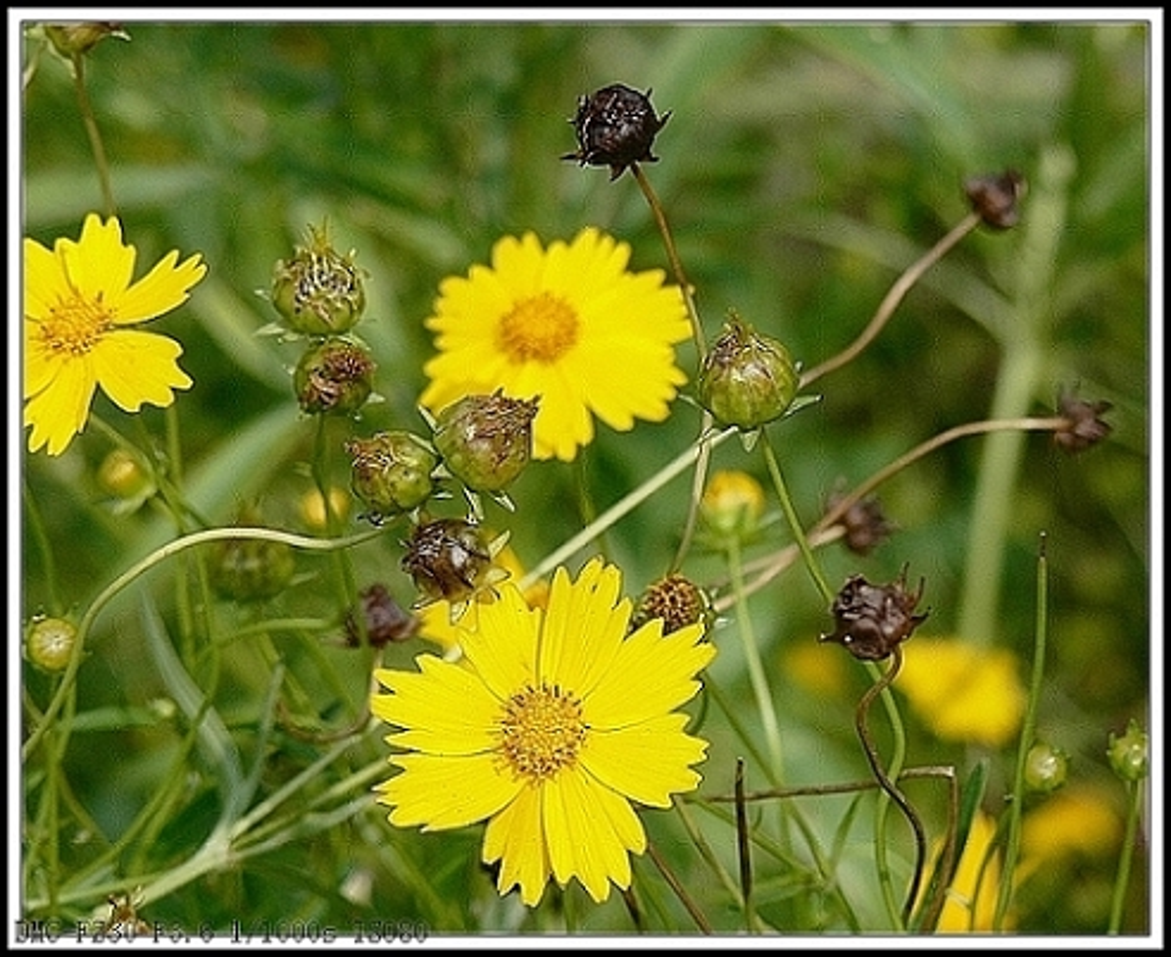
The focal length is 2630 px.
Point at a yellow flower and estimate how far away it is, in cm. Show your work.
Location: (548, 732)
Endpoints: (396, 824), (700, 624)
Apparent size = sqrt((700 - 396)**2 + (824 - 624)**2) = 364 px
Physical size ~ 4.8 cm
Distance from the camera = focal length * physical size / apparent size = 2630 * 4.8 / 364 = 34.7 cm
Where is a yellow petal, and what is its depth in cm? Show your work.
Location: (446, 791)
Endpoints: (379, 793), (520, 786)
Apparent size = sqrt((520 - 379)**2 + (793 - 786)**2) = 141 px
Physical size ~ 1.8 cm
Distance from the camera = focal length * physical size / apparent size = 2630 * 1.8 / 141 = 33.6 cm
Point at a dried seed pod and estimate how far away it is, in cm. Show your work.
Location: (615, 129)
Endpoints: (562, 158), (650, 105)
Apparent size = sqrt((650 - 562)**2 + (158 - 105)**2) = 103 px
Physical size ~ 1.4 cm
Distance from the camera = focal length * physical size / apparent size = 2630 * 1.4 / 103 = 35.7 cm
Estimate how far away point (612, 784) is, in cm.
34.4
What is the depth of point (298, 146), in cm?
52.7
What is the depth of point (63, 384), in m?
0.366
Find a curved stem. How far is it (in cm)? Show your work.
Location: (146, 567)
Endpoints: (22, 748), (379, 529)
Apparent size = sqrt((379 - 22)**2 + (748 - 529)**2) = 419 px
Physical size ~ 5.5 cm
Distance from the camera = focal length * physical size / apparent size = 2630 * 5.5 / 419 = 34.5 cm
